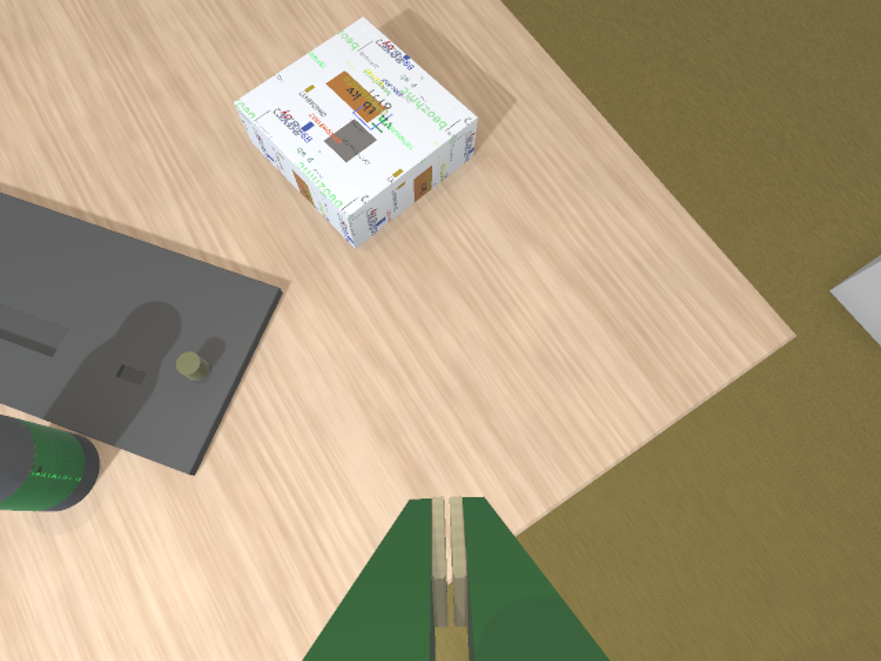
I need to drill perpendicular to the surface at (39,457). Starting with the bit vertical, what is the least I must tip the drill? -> 90°
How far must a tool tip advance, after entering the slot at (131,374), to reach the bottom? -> 0.004 m
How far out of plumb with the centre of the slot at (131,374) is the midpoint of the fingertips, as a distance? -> 0.192 m
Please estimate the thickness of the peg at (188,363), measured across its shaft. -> 0.013 m
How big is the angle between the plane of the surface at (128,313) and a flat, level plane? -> 0°
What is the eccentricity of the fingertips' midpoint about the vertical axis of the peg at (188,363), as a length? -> 0.160 m
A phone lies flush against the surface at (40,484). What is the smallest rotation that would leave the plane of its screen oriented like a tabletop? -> 90°
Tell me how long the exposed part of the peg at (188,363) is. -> 0.014 m
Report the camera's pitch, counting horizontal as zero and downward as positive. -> 71°
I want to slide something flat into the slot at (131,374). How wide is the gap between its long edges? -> 0.008 m
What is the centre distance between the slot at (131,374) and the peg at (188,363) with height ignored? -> 0.038 m
